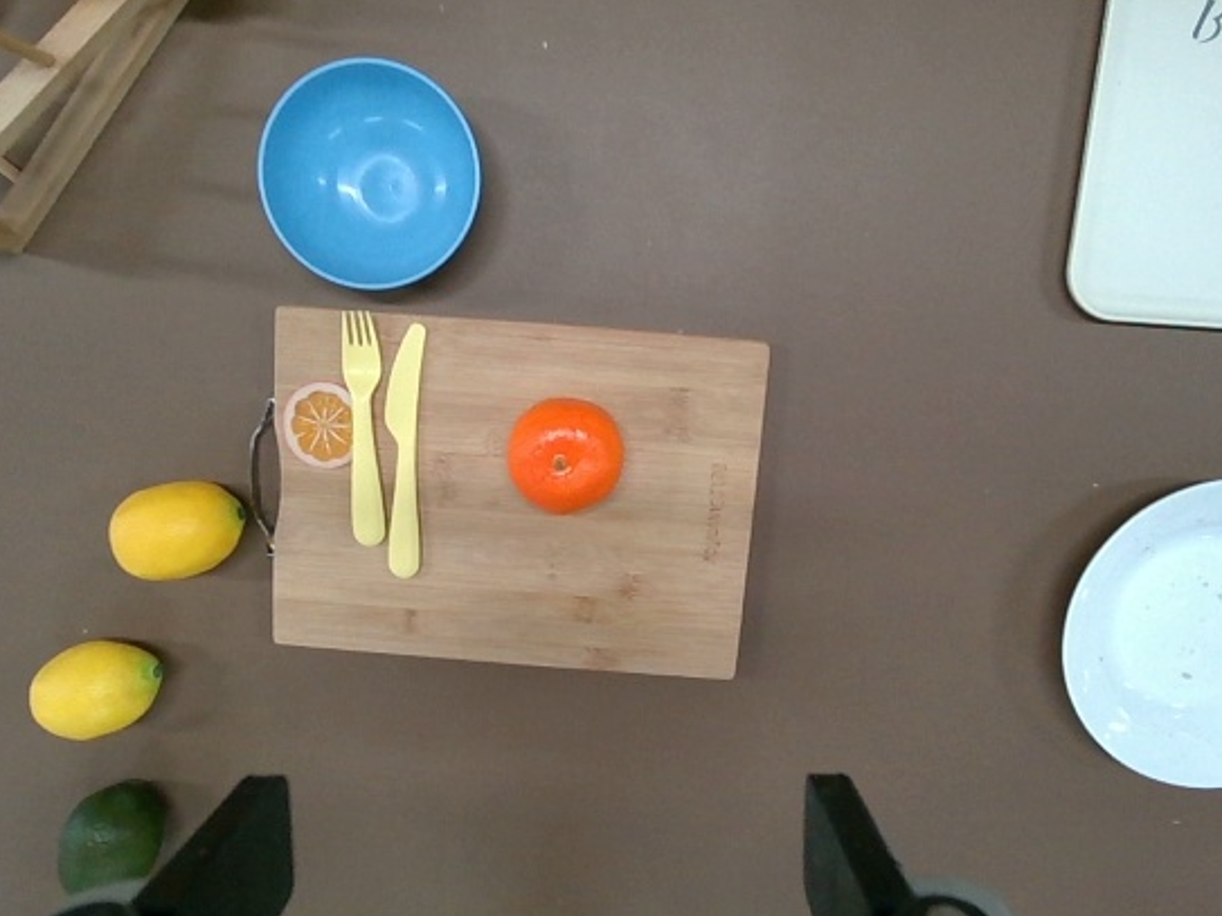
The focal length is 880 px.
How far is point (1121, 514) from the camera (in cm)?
60.7
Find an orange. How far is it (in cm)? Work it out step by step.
Position in the image: (565, 442)
Endpoints: (509, 455), (624, 455)
Size in pixels = 624 - 509 = 115 px
Physical size ≈ 7.1 cm
Depth = focal length * physical size / size in pixels = 880 * 7.1 / 115 = 54.3 cm
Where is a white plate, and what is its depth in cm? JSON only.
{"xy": [1191, 629], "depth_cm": 61.6}
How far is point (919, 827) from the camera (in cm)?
64.5
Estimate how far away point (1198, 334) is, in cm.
58.6
